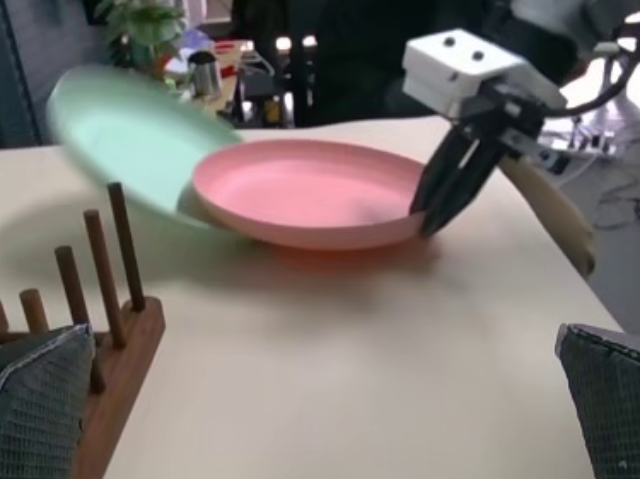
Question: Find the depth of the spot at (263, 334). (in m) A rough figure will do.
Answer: Close to 0.38m.

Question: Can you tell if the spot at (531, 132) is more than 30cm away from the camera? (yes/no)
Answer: Yes

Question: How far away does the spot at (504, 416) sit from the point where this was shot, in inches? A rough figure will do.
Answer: Around 12in.

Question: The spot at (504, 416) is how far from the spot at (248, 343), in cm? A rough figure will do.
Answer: My estimate is 14cm.

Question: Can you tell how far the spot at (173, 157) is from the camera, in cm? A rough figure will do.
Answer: Roughly 54cm from the viewpoint.

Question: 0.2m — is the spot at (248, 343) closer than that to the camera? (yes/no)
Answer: No

